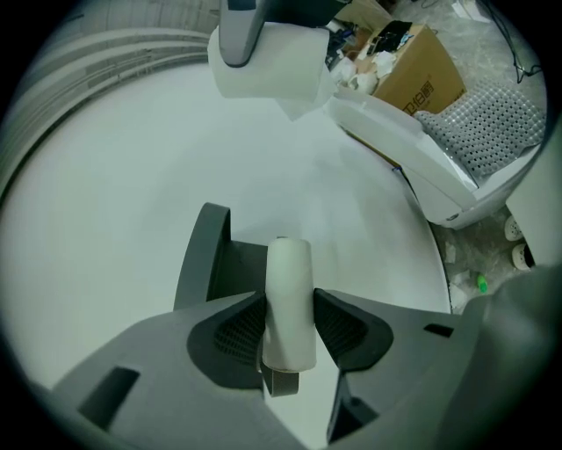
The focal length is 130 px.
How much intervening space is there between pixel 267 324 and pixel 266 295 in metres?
0.023

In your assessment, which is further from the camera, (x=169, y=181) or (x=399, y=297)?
(x=399, y=297)

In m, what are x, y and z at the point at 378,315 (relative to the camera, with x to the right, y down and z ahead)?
(0.044, 0.043, 0.046)

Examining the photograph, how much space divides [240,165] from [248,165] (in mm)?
17

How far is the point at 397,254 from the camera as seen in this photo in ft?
1.051

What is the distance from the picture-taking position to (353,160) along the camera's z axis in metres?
0.452

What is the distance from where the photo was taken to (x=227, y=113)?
323 millimetres

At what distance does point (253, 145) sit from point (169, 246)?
27.9 centimetres

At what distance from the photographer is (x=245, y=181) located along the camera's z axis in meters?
0.240

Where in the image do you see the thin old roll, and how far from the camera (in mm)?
[289, 282], 93 mm

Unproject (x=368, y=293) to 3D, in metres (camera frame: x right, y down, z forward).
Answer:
(0.173, 0.142, 0.226)

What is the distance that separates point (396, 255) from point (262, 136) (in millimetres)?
513

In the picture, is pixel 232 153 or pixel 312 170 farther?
pixel 312 170

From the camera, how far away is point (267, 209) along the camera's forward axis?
0.234 m

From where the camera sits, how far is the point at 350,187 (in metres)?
0.365

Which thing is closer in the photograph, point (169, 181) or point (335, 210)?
point (169, 181)

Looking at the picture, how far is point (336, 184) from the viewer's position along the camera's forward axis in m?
0.345

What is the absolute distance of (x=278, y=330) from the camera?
82 mm
